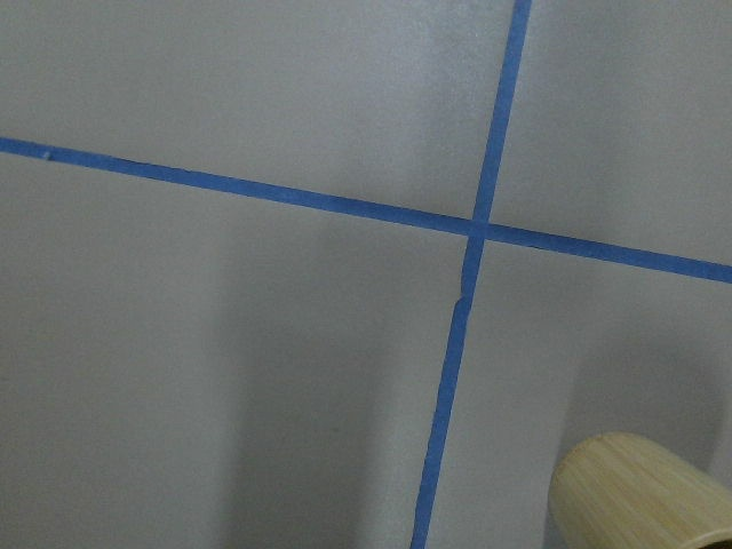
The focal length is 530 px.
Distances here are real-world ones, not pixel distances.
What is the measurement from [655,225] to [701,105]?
0.250ft

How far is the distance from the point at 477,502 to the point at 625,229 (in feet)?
0.61

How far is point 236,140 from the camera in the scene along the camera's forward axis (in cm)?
33.7

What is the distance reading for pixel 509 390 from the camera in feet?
1.05

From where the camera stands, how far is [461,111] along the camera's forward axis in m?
0.33

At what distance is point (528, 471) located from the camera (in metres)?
0.32

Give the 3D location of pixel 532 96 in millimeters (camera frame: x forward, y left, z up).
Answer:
(321, -101, 107)

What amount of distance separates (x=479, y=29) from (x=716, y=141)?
0.16 meters

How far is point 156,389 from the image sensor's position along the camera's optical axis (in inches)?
13.38

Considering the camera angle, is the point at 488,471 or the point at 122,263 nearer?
the point at 488,471

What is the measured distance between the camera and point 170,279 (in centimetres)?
34.0

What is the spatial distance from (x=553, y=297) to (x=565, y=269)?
0.062 feet

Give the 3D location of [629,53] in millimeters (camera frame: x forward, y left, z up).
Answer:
(316, -158, 132)

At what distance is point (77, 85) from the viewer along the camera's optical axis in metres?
0.35

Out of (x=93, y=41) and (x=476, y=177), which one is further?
(x=93, y=41)

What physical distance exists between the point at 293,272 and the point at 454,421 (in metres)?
0.14

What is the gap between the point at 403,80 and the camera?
328mm

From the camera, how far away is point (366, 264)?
32.9cm

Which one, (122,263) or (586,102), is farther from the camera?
(122,263)

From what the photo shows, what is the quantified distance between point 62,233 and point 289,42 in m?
0.19

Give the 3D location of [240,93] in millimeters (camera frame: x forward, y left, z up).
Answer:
(337, 80, 115)
